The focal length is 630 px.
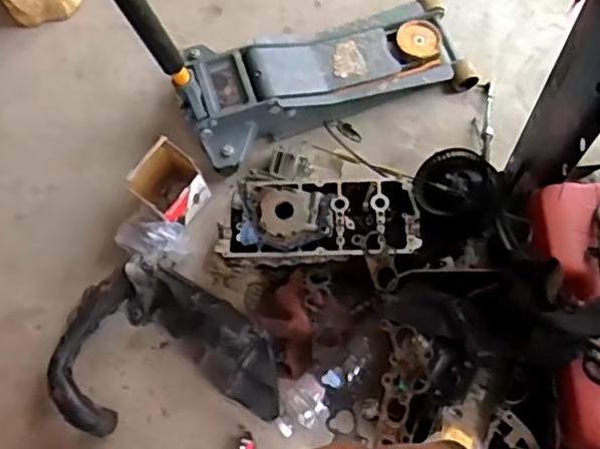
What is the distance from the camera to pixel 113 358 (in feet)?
4.335

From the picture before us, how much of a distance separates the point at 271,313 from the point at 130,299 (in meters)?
0.284

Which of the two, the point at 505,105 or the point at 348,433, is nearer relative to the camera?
the point at 348,433

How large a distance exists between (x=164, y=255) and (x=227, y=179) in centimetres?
23.7

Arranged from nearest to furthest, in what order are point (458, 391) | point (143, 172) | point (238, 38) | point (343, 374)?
point (458, 391), point (343, 374), point (143, 172), point (238, 38)

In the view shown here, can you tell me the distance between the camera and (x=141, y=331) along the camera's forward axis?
1328 mm

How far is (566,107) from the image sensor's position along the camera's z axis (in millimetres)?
1137

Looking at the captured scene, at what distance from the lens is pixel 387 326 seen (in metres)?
1.175

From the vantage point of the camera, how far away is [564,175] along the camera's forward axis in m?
1.322

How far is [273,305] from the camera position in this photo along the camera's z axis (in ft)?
4.249

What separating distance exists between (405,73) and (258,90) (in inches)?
13.70

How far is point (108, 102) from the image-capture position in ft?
4.975

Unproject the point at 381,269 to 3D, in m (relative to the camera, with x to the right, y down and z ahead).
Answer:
(0.161, 0.088, 1.234)

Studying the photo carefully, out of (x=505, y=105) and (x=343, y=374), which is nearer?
(x=343, y=374)

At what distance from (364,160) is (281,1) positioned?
523mm

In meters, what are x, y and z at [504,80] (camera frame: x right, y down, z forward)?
(0.486, -0.343, 1.492)

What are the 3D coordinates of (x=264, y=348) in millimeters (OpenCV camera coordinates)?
(-71, 246, 1245)

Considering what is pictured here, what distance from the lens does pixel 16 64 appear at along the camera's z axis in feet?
5.084

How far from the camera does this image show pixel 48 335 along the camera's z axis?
135.6cm

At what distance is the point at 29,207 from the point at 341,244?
736 mm

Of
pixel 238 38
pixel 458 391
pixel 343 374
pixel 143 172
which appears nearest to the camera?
pixel 458 391

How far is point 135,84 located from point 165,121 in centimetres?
11.4

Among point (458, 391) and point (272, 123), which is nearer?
point (458, 391)
